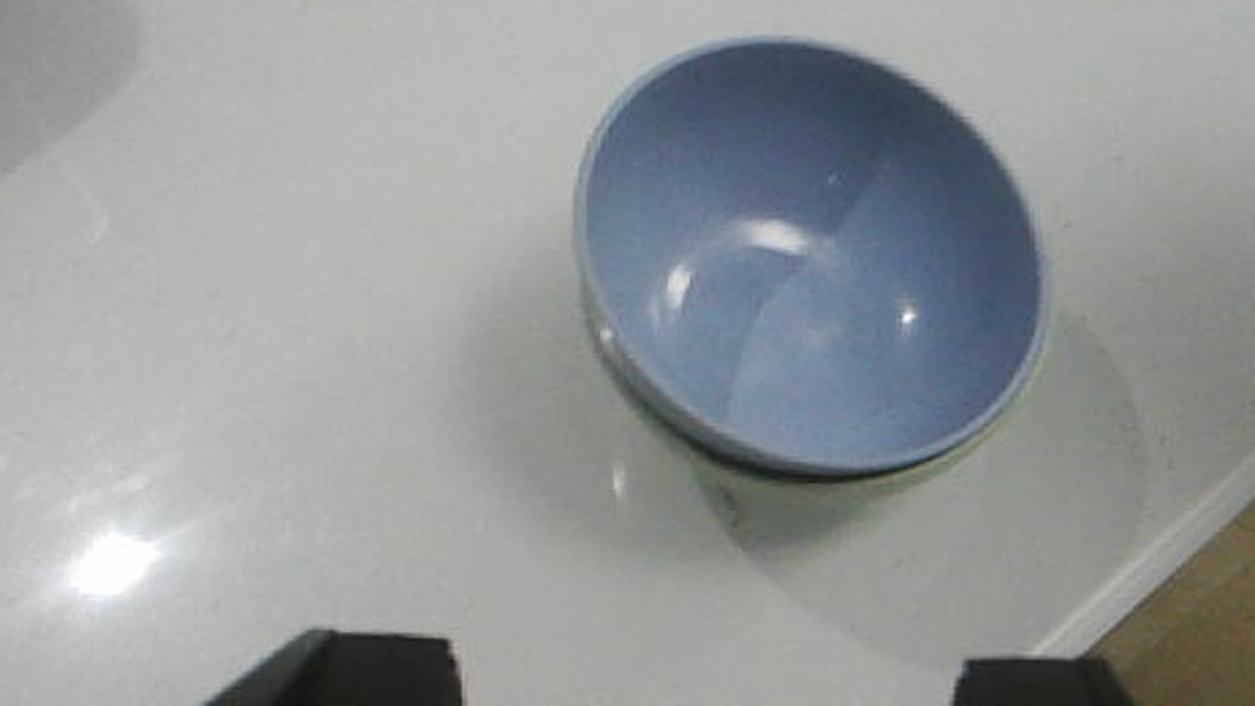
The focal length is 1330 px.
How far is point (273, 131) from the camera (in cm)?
47.2
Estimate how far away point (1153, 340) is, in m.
0.435
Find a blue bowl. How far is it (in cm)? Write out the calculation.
Pixel: (813, 283)
Opposite edges: (582, 259), (1039, 259)
Size in pixels = 1039 - 582 = 457 px
Physical size ~ 13.0 cm
Distance from the camera = focal length * physical size / size in pixels = 1330 * 13.0 / 457 = 37.8 cm
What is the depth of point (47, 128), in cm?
47.2
